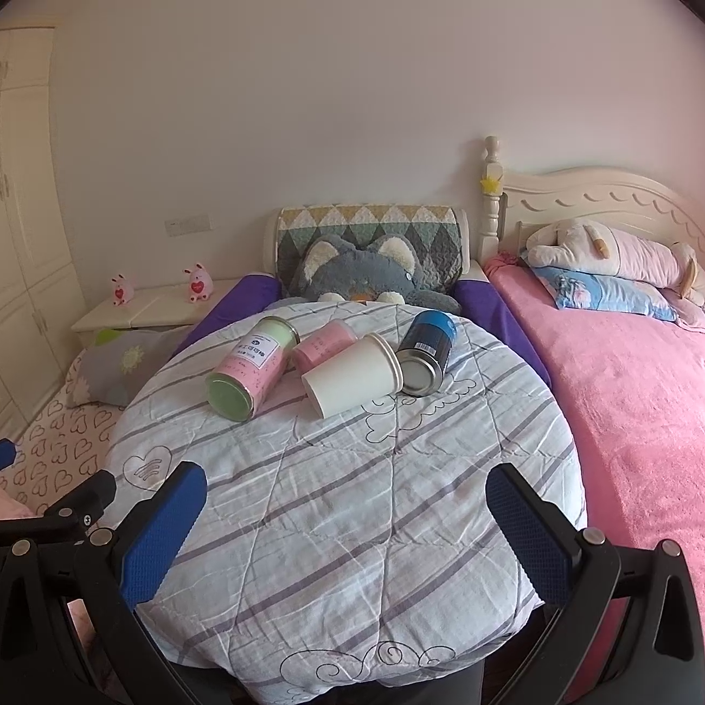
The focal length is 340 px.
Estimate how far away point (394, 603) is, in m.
0.20
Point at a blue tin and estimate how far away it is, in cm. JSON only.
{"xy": [427, 353], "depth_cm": 35.5}
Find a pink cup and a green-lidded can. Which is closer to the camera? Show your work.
Pink cup: at (322, 342), depth ≈ 39.5 cm
Green-lidded can: at (247, 375), depth ≈ 34.4 cm
Depths: 34.4 < 39.5
Closer to the camera: green-lidded can
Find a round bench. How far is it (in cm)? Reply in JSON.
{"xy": [405, 543], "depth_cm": 23.7}
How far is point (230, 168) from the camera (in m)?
1.17
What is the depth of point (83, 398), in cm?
104.3
